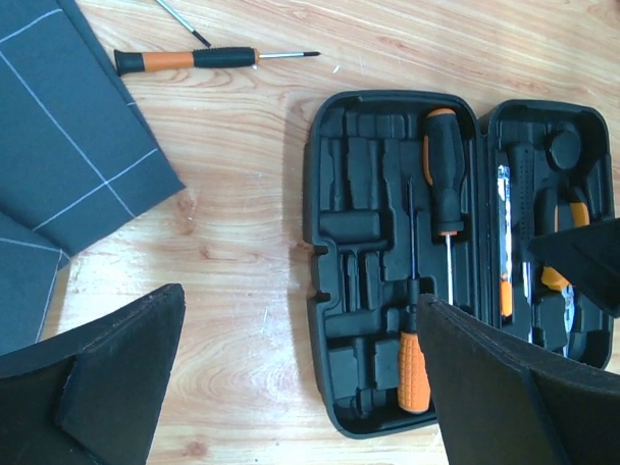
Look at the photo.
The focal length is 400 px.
Q1. To keep the thin screwdriver @ (x=217, y=56) from colliding with the orange-handled screwdriver @ (x=414, y=384), which sideways direction in the image should it not be moved, left or right?
A) right
B) left
A1. A

Q2. After trading the spots of the thin screwdriver @ (x=217, y=56) and the orange-handled screwdriver @ (x=414, y=384), which way would the orange-handled screwdriver @ (x=414, y=384) have moved in the picture, left or right?
A) right
B) left
A2. B

